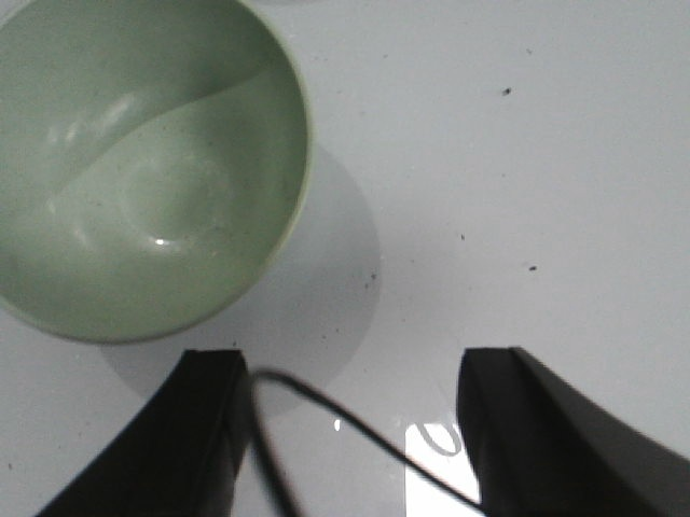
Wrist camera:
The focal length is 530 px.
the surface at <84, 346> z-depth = 9.5 inches
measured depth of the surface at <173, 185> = 9.8 inches
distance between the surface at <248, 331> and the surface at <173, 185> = 3.0 inches
